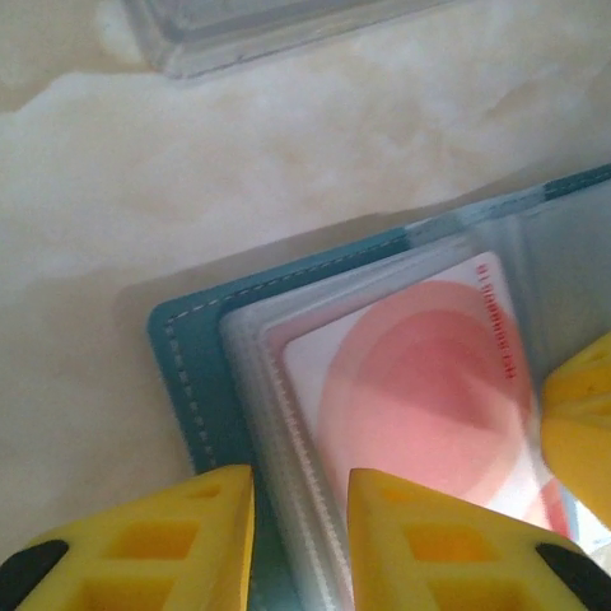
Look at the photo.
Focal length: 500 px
> In order to align with the red-and-white credit card @ (420, 382), should the arm translate left or right?
Right.
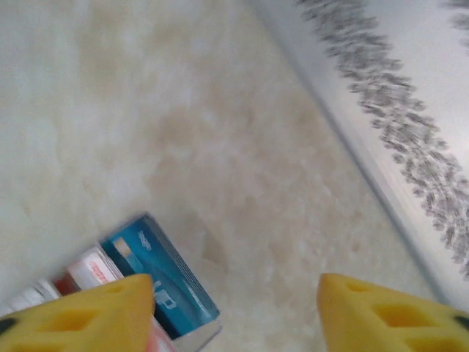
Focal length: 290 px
> In order to align with the blue card @ (165, 283), should the arm translate left or right?
Left.
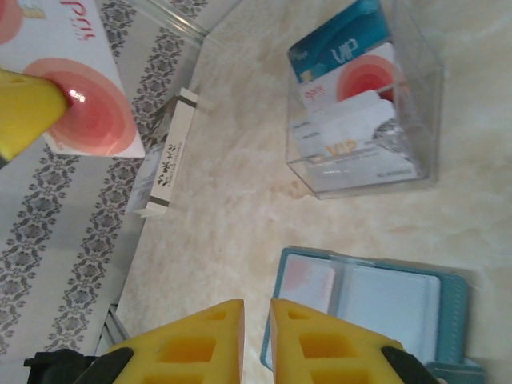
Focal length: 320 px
> In order to align with the red-and-white credit card @ (89, 80), should the arm translate left or right?
Left.
